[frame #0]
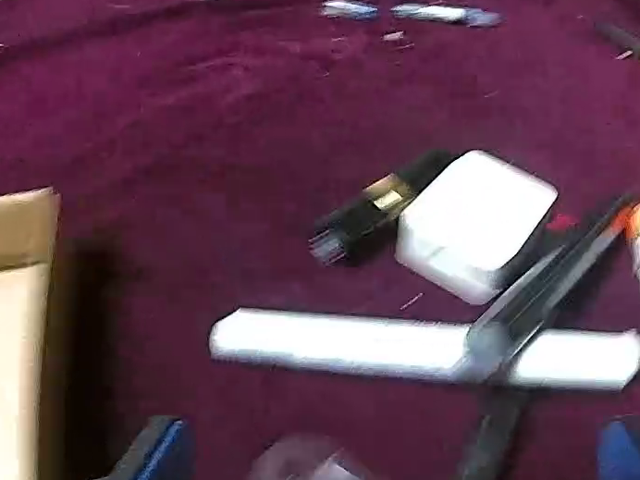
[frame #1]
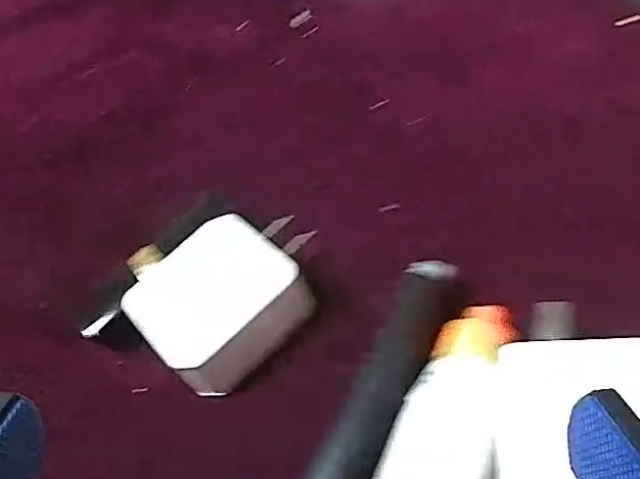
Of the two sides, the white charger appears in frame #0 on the right.
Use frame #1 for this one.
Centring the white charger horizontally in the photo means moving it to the right.
